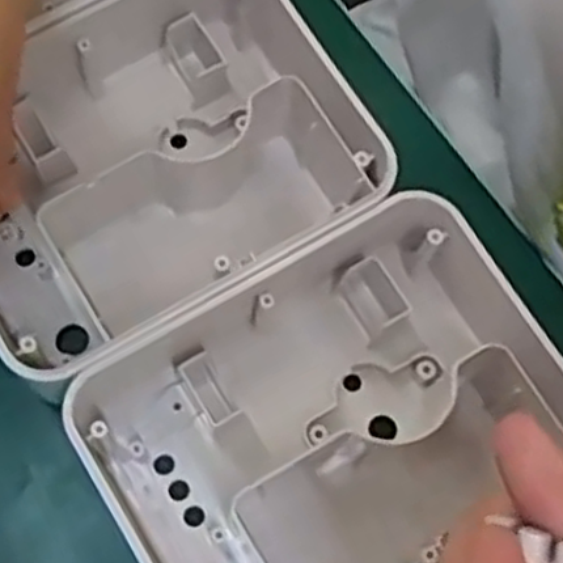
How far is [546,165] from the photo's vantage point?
272mm

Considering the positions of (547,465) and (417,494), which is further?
(417,494)

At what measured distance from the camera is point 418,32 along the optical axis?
329mm

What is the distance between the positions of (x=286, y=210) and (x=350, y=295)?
0.124 ft

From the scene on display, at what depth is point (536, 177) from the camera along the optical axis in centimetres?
28.2

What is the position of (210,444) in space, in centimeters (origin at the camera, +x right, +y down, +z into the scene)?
(-2.2, 5.0, 28.3)

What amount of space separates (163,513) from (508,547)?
133 millimetres

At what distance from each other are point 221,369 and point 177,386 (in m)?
0.015

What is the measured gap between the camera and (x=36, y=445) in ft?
0.937

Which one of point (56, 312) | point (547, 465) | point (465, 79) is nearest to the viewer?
point (547, 465)

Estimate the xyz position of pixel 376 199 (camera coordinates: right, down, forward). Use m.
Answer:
(0.027, -0.023, 0.272)

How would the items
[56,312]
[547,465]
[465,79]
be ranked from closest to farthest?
[547,465] → [56,312] → [465,79]

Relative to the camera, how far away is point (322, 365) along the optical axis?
0.961ft

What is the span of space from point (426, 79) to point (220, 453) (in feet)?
0.506

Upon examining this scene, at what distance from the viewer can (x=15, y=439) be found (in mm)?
287

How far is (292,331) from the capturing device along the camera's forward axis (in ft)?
0.966

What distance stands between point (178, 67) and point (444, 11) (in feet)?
0.299

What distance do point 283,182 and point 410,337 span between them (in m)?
0.067

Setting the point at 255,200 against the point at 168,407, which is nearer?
the point at 168,407

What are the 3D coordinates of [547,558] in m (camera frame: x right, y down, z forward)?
(0.047, 0.049, 0.164)

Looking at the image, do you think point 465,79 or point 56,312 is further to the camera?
point 465,79

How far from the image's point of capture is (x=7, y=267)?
0.295 meters

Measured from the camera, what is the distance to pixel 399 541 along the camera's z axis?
0.276 meters
